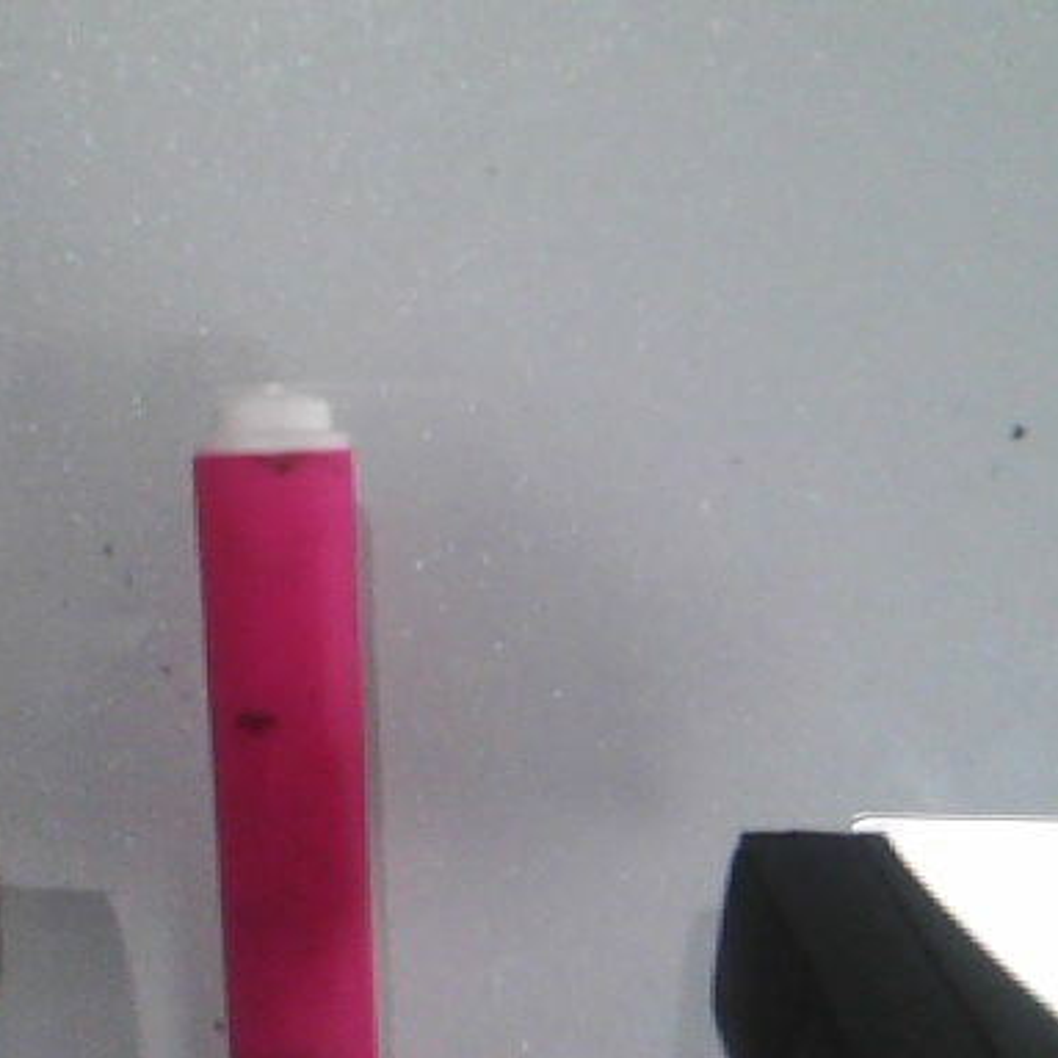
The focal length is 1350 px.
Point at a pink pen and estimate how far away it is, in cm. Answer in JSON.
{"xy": [296, 885], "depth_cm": 13.7}
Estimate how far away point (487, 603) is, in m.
0.15
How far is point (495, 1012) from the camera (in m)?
0.15
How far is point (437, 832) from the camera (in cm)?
15.0
